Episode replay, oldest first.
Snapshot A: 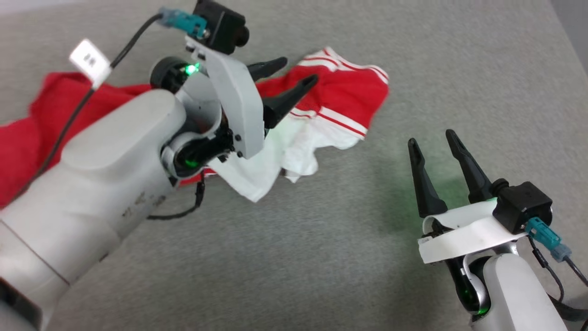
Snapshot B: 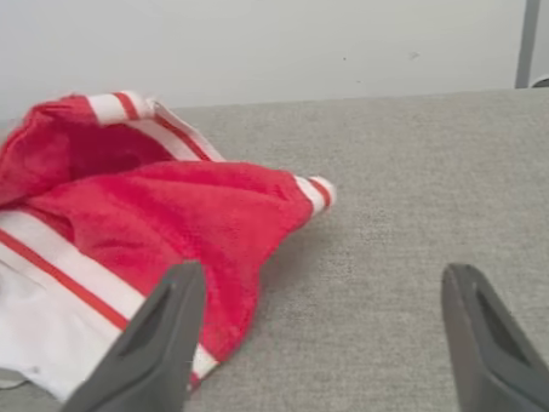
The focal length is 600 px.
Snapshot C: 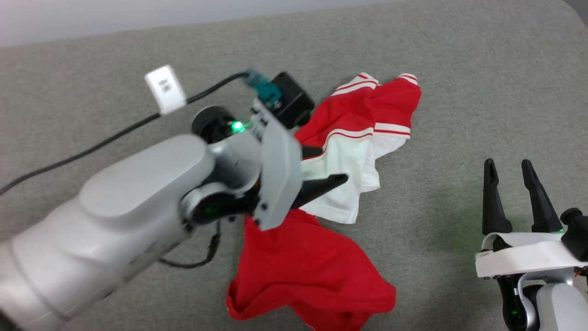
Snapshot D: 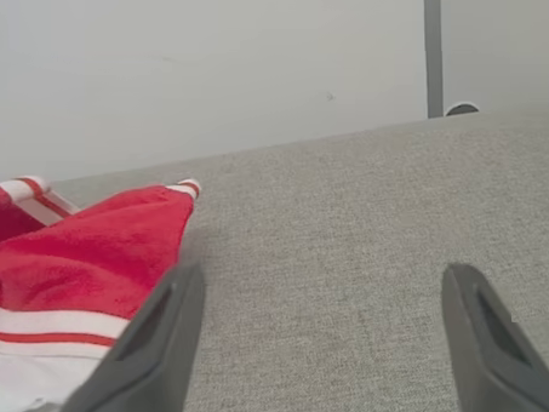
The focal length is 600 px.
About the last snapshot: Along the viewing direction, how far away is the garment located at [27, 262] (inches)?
Roughly 9.0 inches.
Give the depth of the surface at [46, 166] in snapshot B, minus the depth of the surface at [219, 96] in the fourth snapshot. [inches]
-15.6 inches.
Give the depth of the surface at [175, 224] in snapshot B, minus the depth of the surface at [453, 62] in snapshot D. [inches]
-17.4 inches.
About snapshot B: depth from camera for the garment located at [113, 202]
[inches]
Roughly 8.1 inches.
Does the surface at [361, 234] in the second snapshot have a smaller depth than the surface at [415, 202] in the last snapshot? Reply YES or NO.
YES.
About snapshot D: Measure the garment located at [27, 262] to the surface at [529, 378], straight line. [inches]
Roughly 7.8 inches.
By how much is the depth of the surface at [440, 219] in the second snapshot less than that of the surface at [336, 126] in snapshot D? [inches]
14.9 inches.
